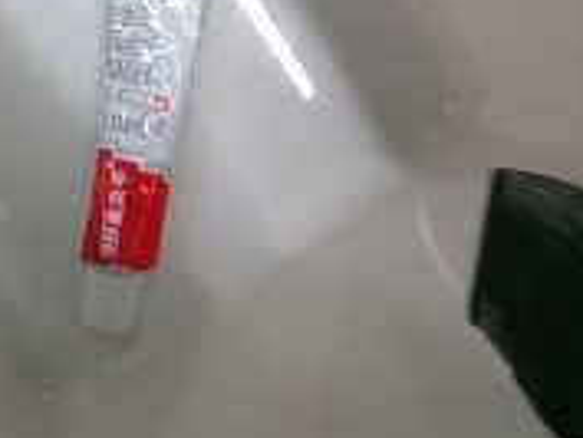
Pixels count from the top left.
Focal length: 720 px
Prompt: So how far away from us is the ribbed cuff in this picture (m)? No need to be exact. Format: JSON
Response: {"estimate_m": null}

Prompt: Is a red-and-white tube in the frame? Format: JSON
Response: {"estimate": true}

